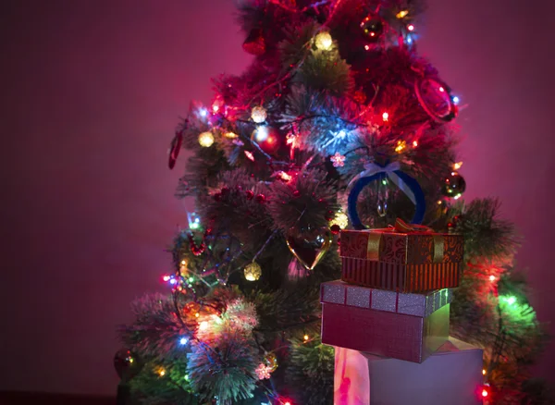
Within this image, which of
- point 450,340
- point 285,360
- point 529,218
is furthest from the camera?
point 529,218

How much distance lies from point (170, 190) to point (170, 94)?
1.17 ft

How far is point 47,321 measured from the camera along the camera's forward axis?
1.47m

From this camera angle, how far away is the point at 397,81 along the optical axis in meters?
0.97

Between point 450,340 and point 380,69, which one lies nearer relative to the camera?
point 450,340

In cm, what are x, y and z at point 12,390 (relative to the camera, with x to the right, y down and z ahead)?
(-95, 68, 147)

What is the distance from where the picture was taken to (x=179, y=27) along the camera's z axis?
152cm

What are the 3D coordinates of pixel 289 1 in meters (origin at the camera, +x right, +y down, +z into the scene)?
(0.03, -0.49, 1.00)

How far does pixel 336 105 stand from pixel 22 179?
1.19m

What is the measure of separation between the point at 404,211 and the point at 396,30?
49cm

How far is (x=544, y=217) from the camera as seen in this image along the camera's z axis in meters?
1.36

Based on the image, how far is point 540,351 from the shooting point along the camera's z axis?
107 centimetres

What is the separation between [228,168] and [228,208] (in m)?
0.30

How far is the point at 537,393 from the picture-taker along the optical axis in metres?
1.09

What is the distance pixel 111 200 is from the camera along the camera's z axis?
1.49 m

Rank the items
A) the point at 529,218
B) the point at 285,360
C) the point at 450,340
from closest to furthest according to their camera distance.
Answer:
the point at 450,340 < the point at 285,360 < the point at 529,218

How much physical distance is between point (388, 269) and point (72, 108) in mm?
1300

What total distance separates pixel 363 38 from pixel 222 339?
2.52 feet

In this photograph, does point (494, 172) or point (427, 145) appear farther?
point (494, 172)

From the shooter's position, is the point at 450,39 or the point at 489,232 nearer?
the point at 489,232

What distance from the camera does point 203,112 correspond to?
1073mm

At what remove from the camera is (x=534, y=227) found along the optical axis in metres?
1.38

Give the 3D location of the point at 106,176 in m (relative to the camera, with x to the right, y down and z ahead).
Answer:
(-0.62, -0.10, 1.49)
